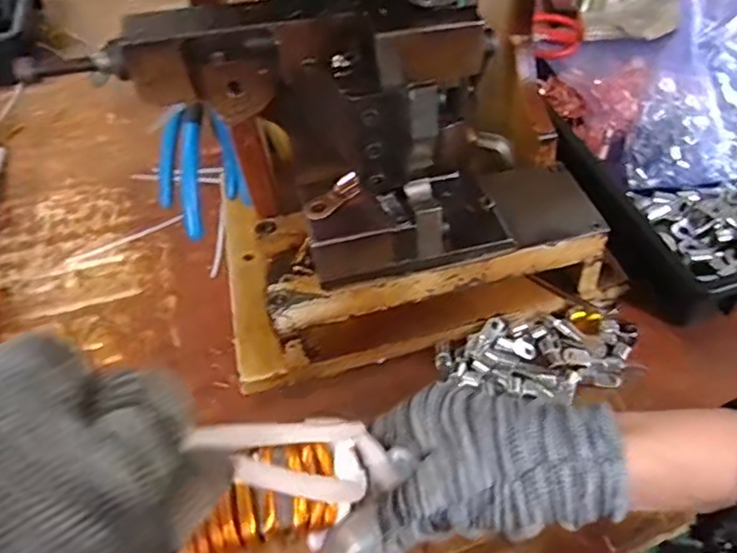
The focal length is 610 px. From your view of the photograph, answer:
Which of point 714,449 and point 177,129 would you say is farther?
point 177,129

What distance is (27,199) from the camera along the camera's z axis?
631mm

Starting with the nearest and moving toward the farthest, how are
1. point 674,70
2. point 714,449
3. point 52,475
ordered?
point 52,475, point 714,449, point 674,70

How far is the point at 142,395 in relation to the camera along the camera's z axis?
5.33 inches

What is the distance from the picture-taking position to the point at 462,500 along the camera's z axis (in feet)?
0.79

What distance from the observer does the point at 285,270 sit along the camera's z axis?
0.45 meters

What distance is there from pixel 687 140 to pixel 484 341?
0.27 m

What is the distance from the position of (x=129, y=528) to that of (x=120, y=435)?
0.058ft

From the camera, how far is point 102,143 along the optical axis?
26.44 inches

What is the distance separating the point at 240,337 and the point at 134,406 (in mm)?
344

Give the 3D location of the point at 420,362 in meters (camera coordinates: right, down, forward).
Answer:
(0.041, 0.063, 0.453)

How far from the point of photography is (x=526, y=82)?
472mm

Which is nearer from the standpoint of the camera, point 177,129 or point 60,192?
point 177,129

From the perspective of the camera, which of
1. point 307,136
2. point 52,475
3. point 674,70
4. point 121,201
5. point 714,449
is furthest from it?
point 121,201

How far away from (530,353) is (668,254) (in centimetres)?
12.8

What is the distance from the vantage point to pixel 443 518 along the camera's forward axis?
0.24 meters

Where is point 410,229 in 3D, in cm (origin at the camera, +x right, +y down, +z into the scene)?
(2.8, -3.0, 38.1)

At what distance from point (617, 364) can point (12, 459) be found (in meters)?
0.40

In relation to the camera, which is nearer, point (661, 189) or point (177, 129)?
point (177, 129)

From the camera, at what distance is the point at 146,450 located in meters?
0.13

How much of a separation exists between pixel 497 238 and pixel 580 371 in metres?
0.12

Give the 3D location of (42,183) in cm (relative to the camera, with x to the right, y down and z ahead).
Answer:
(-30.9, -9.2, 64.9)

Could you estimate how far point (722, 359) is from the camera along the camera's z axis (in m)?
0.42
